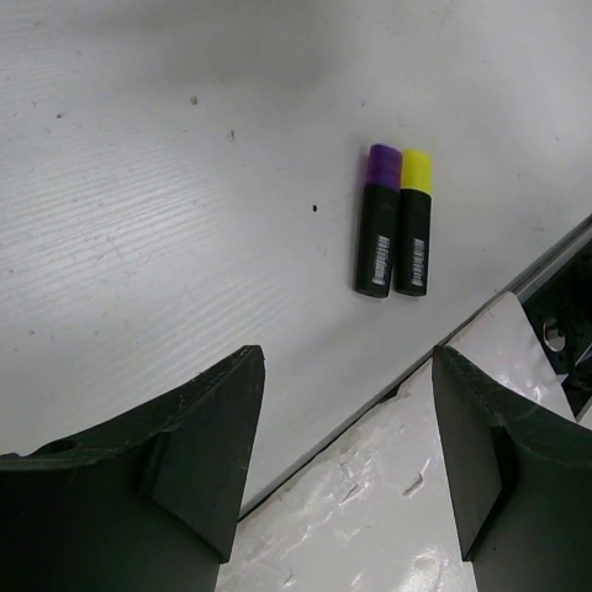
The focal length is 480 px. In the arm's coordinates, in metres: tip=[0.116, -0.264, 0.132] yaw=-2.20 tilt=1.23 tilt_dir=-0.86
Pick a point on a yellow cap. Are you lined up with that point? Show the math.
Yellow cap: at (417, 170)
Spot straight below the gripper: (218, 389)
Offset right in the picture ≈ 0.122 m
Offset up in the picture ≈ 0.158 m
Picture right, in the arm's axes = (cos(yaw), sin(yaw)) = (cos(-2.20), sin(-2.20)) = (-0.589, -0.808)
Picture up, in the arm's axes = (-sin(yaw), cos(yaw)) = (0.808, -0.589)
Move = offset right × picture right + offset up × picture up = 0.122 × (-0.589, -0.808) + 0.158 × (0.808, -0.589) = (0.056, -0.192) m
New position = tip + move = (0.116, -0.264) + (0.056, -0.192) = (0.172, -0.456) m
Distance to move = √(0.056² + (-0.192)²) = 0.200 m
Lined up (within 0.02 m)? 0.200 ≥ 0.02, so no
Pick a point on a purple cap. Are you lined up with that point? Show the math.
Purple cap: at (384, 167)
Spot straight below the gripper: (218, 389)
Offset right in the picture ≈ 0.094 m
Offset up in the picture ≈ 0.153 m
Picture right, in the arm's axes = (cos(yaw), sin(yaw)) = (cos(-2.20), sin(-2.20)) = (-0.589, -0.808)
Picture up, in the arm's axes = (-sin(yaw), cos(yaw)) = (0.808, -0.589)
Move = offset right × picture right + offset up × picture up = 0.094 × (-0.589, -0.808) + 0.153 × (0.808, -0.589) = (0.068, -0.166) m
New position = tip + move = (0.116, -0.264) + (0.068, -0.166) = (0.184, -0.430) m
Distance to move = √(0.068² + (-0.166)²) = 0.179 m
Lined up (within 0.02 m)? 0.179 ≥ 0.02, so no
